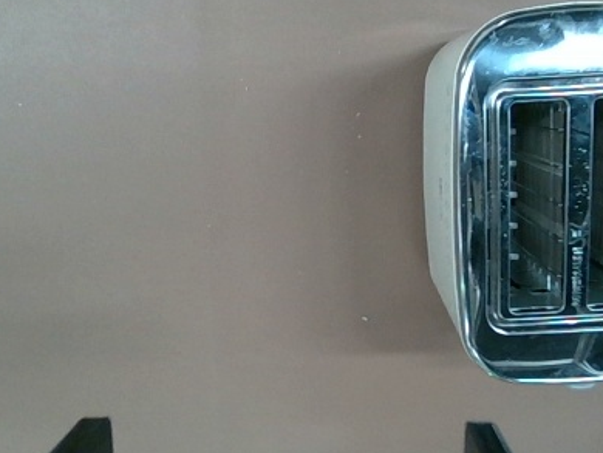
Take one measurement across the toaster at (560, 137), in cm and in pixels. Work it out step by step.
Physical size ~ 24.3 cm
Edge pixels: (560, 5), (560, 382)
Size in the image = 382 - 5 = 377 px
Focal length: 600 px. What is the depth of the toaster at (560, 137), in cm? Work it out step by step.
Distance from the camera = focal length * physical size / size in the image = 600 * 24.3 / 377 = 38.7 cm
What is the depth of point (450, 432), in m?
0.606
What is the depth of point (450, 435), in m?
0.606
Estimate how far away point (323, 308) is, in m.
0.581
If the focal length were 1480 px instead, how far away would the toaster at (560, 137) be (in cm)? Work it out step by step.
Distance from the camera = focal length * physical size / size in the image = 1480 * 24.3 / 377 = 95.4 cm
